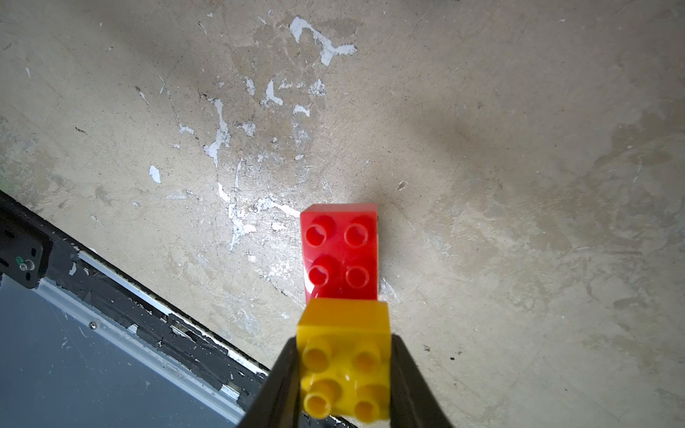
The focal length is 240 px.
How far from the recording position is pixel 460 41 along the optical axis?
19.3 cm

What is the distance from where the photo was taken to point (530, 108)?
196mm

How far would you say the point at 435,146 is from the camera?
212 mm

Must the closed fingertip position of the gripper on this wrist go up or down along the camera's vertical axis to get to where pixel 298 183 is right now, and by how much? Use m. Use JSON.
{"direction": "up", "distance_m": 0.077}

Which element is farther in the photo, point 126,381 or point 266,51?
point 126,381

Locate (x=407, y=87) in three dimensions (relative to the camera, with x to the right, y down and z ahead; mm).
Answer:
(58, -99, 206)

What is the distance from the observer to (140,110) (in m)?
0.243

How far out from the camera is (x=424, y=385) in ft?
0.232

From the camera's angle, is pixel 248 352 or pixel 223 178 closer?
pixel 223 178

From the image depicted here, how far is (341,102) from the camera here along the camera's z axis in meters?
0.215

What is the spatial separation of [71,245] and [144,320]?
0.121 metres

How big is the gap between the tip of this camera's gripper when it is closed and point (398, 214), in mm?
152

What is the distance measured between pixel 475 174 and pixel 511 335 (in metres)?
0.155

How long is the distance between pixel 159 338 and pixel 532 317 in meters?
0.418

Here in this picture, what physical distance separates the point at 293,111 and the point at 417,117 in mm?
111

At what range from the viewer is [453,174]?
8.45 inches

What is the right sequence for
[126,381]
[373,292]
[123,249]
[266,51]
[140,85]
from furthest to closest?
[126,381] > [123,249] > [140,85] > [266,51] > [373,292]

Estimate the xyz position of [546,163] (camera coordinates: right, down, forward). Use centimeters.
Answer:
(17.3, -3.9, 20.3)

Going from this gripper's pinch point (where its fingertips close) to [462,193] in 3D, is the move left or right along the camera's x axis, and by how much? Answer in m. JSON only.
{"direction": "right", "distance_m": 0.109}

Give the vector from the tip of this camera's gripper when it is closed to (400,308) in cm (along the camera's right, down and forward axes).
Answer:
(6.1, 4.1, 15.2)

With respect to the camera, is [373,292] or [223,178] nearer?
[373,292]

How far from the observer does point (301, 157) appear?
0.755 feet

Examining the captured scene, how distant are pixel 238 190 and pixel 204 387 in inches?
9.56

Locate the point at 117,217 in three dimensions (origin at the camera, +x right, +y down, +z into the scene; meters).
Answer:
(-0.253, 0.005, 0.273)

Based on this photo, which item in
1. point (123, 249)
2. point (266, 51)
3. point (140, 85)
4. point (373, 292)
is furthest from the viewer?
point (123, 249)

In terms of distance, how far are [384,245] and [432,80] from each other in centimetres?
14.2

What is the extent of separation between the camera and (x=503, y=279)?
22.7 cm
